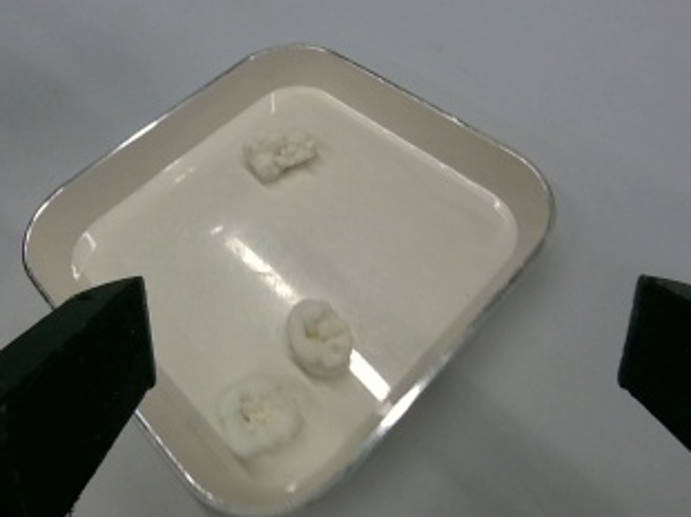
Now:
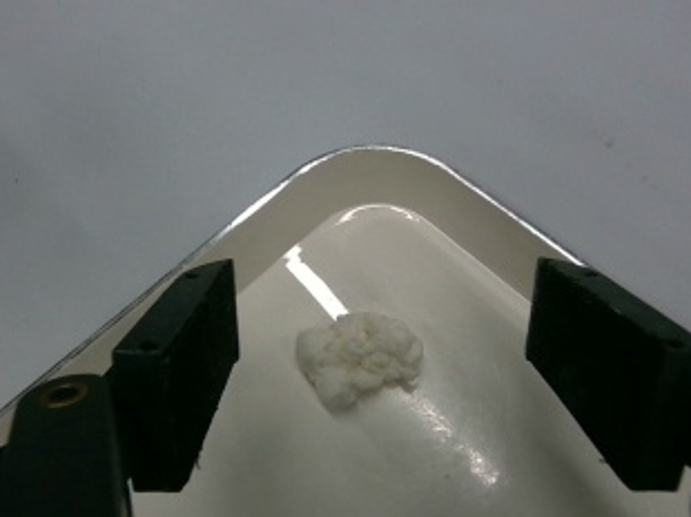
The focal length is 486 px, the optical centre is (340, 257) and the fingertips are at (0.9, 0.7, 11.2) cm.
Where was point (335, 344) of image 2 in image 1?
[264, 141]
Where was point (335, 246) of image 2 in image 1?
[269, 109]
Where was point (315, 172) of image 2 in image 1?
[257, 61]
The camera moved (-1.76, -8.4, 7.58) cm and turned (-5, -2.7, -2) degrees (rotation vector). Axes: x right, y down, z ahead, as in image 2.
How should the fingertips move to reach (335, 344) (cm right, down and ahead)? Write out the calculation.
In image 1: (264, 141)
Lens distortion: small
Corrected for the turn = (264, 141) rotated by (5, 2.7, 2) degrees = (291, 94)
Shift in y = 94 - 344 = -250 px
Pixels from centre = 94 - 257 = -163 px
Depth = (focal length × move down - pixels from centre × move ahead) / shift = (486 × (-8.4) - (-163) × 7.58) / (-250) = (-4082.4 - (-1235.54)) / (-250) = -2846.86 / (-250) = 11.4 cm
Right of the camera = (x - centre x) × depth / focal length = (335 - 340) × 11.4 / 486 = -0.1 cm
Down from the camera = (y - centre y) × depth / focal length = (344 - 257) × 11.4 / 486 = 2.0 cm
Offset = (right, down, depth) - fingertips = (-0.1, 2.0, 11.4) - (0.9, 0.7, 11.2) = (-1.0, 1.3, 0.2) cm
Between the fingers? maybe
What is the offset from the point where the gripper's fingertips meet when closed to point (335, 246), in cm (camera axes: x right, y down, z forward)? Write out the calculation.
In image 1: (269, 109)
Lens distortion: small
Corrected for the turn = (269, 109) rotated by (5, 2.7, 2) degrees = (296, 60)
Shift in y = 60 - 246 = -186 px
Pixels from centre = 60 - 257 = -197 px
Depth = (focal length × move down - pixels from centre × move ahead) / shift = (486 × (-8.4) - (-197) × 7.58) / (-186) = (-4082.4 - (-1493.26)) / (-186) = -2589.14 / (-186) = 13.9 cm
Right of the camera = (x - centre x) × depth / focal length = (335 - 340) × 13.9 / 486 = -0.1 cm
Down from the camera = (y - centre y) × depth / focal length = (246 - 257) × 13.9 / 486 = -0.3 cm
Offset = (right, down, depth) - fingertips = (-0.1, -0.3, 13.9) - (0.9, 0.7, 11.2) = (-1.0, -1.0, 2.7) cm
Between the fingers? no
